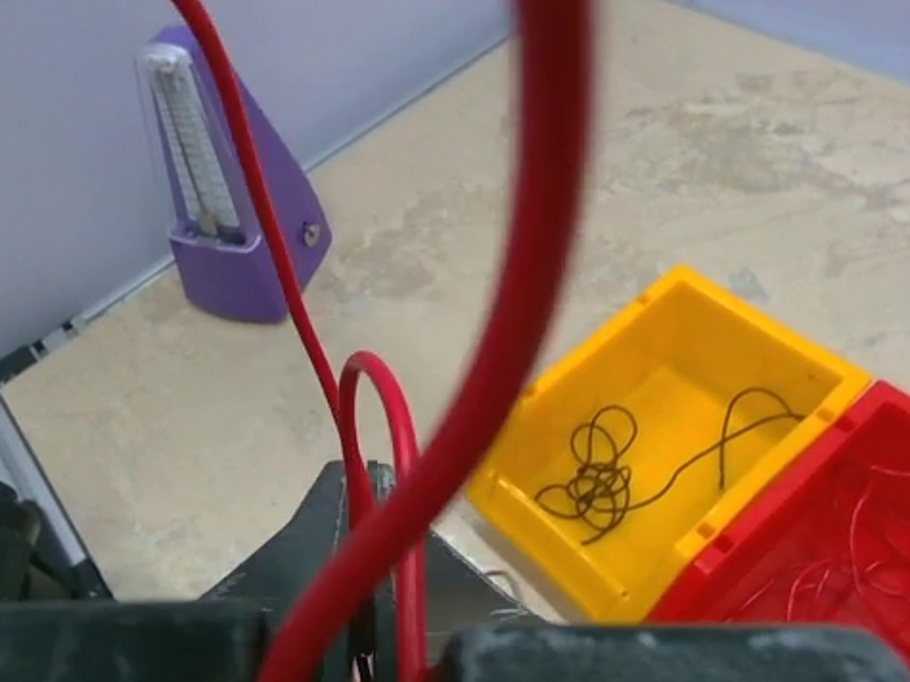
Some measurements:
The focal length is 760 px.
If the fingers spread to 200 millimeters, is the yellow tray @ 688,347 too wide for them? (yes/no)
No

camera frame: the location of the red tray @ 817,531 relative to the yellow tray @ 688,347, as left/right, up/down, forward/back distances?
48 millimeters to the right, 103 millimeters down, 55 millimeters back

